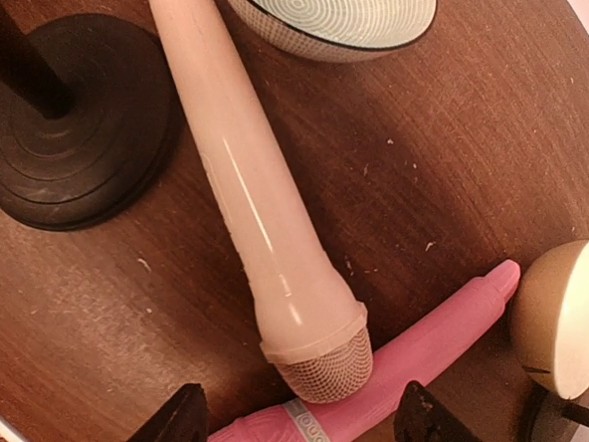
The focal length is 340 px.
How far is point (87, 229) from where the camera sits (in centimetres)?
14.1

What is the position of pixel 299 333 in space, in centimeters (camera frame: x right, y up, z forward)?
(0.2, -4.4, 12.6)

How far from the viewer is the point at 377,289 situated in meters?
0.183

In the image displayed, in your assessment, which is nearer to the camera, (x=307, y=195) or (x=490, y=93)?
(x=307, y=195)

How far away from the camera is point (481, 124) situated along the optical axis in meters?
0.213

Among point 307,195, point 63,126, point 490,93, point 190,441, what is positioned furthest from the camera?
point 490,93

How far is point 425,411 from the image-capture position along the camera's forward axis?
0.072m

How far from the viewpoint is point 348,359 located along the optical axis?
12.9 cm

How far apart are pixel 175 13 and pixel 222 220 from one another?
10.2 centimetres

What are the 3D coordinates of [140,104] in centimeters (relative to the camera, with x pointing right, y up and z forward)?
(-7.1, 5.4, 13.8)

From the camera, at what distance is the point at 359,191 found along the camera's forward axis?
7.14 inches

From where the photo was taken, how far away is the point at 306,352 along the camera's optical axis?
12.4 centimetres

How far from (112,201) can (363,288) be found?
0.134 meters

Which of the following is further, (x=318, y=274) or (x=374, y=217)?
(x=374, y=217)

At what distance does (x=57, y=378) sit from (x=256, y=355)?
0.356ft

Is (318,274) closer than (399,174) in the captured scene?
Yes

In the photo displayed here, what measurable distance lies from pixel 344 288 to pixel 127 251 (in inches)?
3.98

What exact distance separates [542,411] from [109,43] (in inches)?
16.55

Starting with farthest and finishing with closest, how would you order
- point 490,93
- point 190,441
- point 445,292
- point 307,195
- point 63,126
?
point 490,93 > point 445,292 > point 307,195 > point 63,126 > point 190,441

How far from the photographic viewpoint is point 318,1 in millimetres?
156

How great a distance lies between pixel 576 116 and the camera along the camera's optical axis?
26.5 centimetres

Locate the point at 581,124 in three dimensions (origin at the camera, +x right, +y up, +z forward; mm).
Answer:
(317, 106, 268)

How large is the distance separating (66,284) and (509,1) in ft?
1.403
